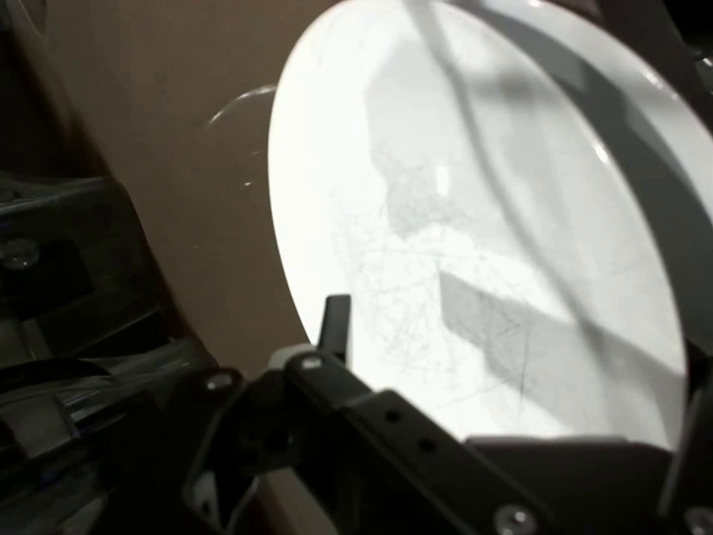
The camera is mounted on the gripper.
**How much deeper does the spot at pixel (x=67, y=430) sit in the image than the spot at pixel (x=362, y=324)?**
0.237 metres.

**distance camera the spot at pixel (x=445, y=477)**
0.076 metres.

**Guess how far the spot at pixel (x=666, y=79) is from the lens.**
0.152 metres.

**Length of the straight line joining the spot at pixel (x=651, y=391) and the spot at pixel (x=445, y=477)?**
0.086 metres.

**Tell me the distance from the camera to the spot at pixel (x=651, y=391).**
0.135 metres.

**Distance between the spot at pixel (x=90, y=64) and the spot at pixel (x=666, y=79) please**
0.474 metres.

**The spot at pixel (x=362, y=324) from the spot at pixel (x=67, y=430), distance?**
0.359 metres.

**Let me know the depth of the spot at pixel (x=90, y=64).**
0.482 metres.

